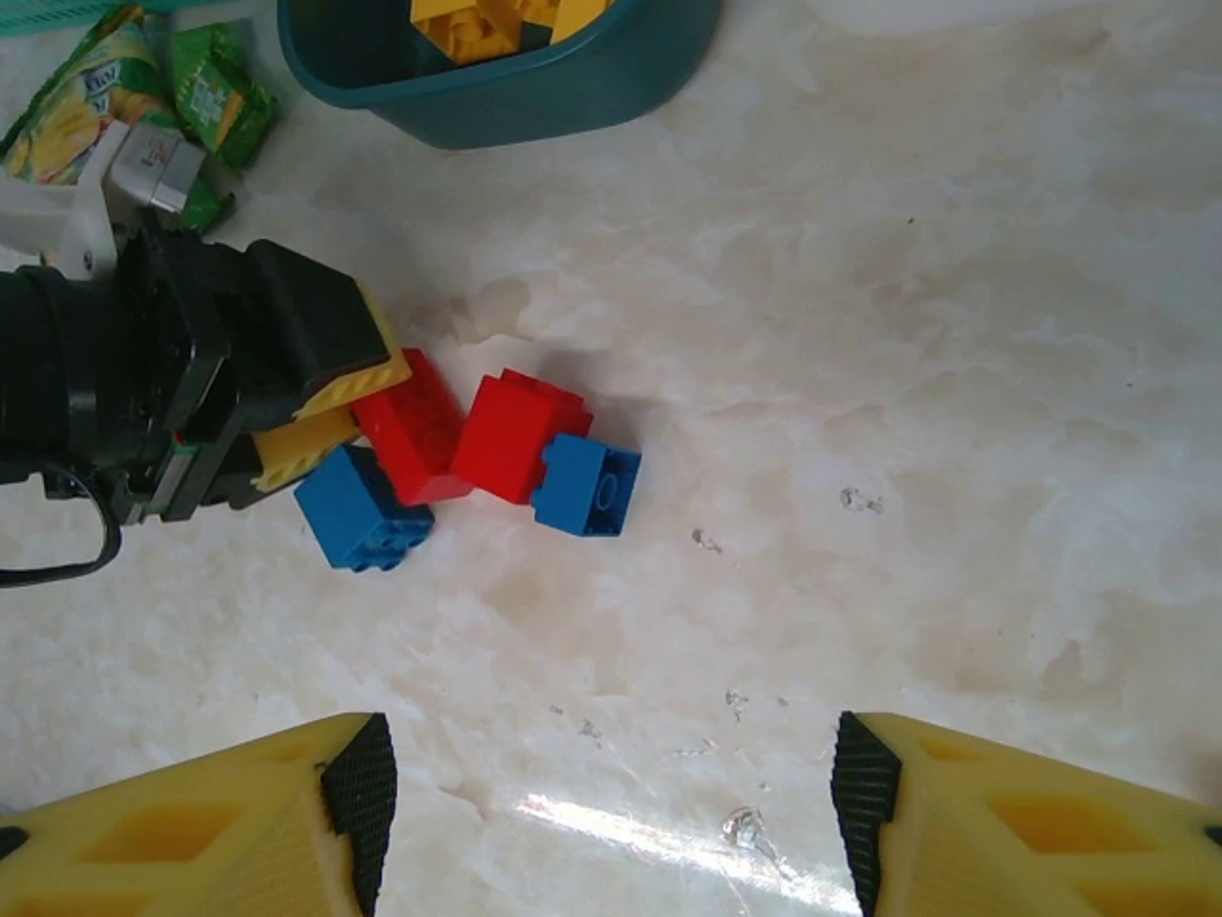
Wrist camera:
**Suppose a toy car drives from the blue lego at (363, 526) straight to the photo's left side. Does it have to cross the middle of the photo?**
no

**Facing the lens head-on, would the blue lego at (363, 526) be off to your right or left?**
right

